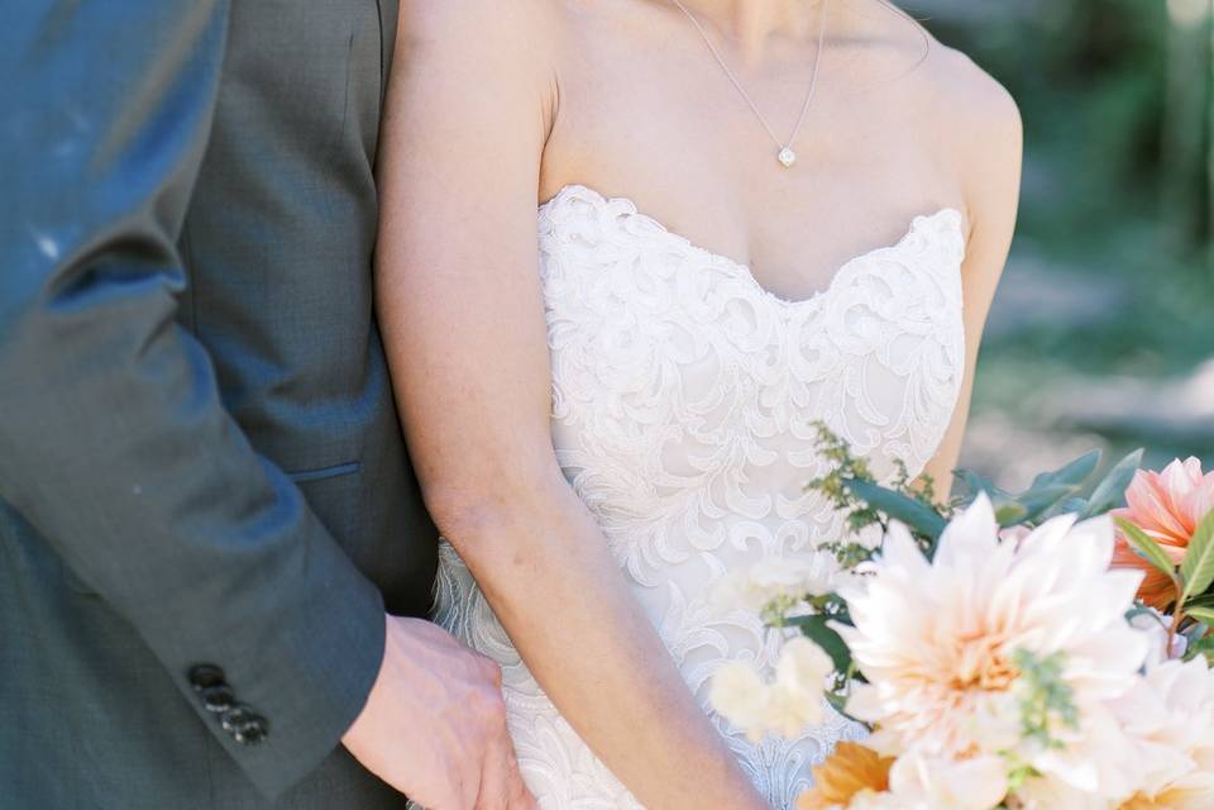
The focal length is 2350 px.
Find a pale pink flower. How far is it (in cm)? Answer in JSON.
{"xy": [980, 638], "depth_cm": 131.7}
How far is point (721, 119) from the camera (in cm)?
183.7
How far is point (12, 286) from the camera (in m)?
1.37
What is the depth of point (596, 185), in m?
1.72
